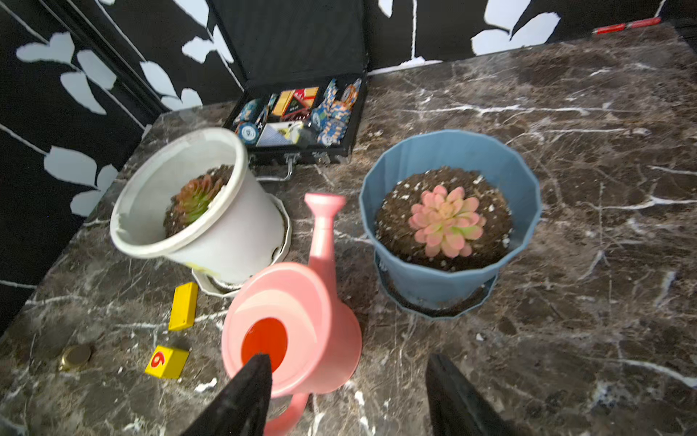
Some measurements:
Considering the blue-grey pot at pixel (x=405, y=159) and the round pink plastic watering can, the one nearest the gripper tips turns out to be the round pink plastic watering can.
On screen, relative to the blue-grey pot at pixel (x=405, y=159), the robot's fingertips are lower.
